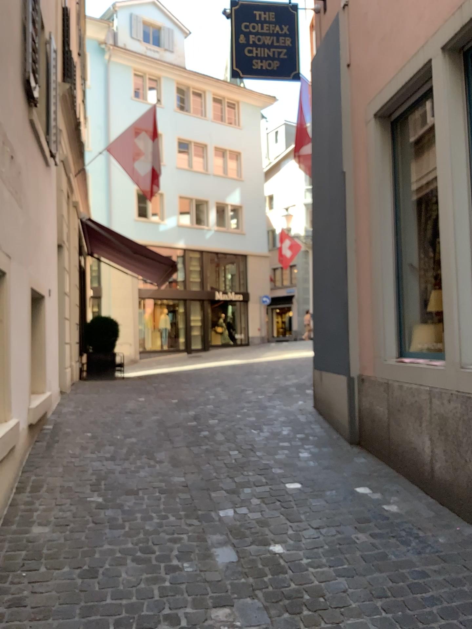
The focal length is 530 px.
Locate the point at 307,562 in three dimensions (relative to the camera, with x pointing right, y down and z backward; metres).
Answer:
(0.36, 1.27, -2.70)

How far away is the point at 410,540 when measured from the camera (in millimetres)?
2885

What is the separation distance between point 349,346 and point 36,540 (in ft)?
10.1

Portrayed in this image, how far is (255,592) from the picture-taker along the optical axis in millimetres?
2467

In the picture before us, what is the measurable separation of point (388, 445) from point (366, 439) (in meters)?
0.40

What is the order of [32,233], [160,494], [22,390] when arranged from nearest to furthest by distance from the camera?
[160,494]
[22,390]
[32,233]

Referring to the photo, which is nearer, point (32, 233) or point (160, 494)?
point (160, 494)

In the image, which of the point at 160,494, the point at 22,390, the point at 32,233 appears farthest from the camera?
the point at 32,233

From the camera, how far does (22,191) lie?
420 cm

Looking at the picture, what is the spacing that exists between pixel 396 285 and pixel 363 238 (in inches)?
24.0

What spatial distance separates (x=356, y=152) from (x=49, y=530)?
394 cm

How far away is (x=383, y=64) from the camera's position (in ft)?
13.9

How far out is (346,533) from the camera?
299 cm

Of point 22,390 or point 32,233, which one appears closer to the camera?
point 22,390

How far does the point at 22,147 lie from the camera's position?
13.9ft

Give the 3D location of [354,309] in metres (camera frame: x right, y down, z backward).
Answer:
(1.07, -0.03, -4.86)

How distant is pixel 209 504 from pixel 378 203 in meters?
2.76

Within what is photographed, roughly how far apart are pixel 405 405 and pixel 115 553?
7.31ft

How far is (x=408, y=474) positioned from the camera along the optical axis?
12.5 ft

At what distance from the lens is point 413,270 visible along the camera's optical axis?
13.8 feet

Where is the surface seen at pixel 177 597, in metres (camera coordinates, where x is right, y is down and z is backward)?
(-0.27, 1.29, -2.41)

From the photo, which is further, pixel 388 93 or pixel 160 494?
pixel 388 93

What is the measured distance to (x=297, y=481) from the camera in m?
3.80
